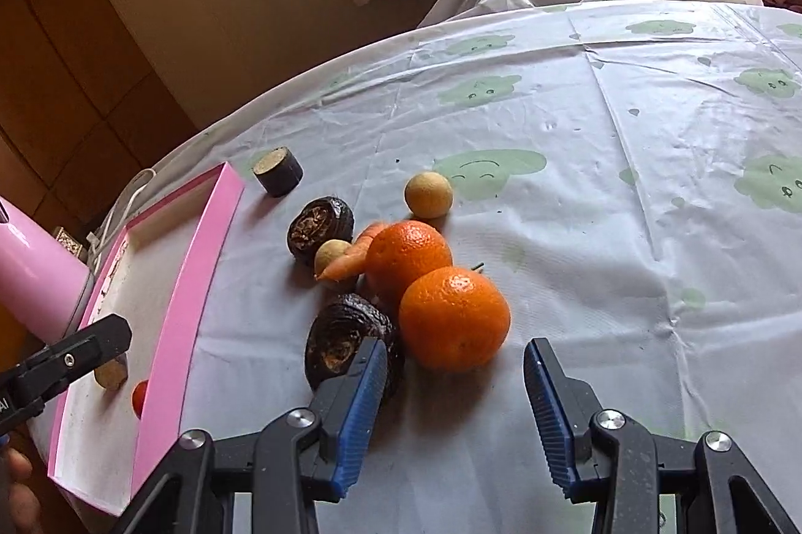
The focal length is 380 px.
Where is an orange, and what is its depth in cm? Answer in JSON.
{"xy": [454, 318], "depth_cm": 12.7}
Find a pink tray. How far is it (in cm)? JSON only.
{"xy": [155, 277], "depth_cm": 27.1}
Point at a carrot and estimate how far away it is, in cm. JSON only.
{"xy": [349, 266], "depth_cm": 16.7}
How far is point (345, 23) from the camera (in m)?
1.089
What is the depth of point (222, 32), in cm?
109.6
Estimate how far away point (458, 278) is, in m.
0.134
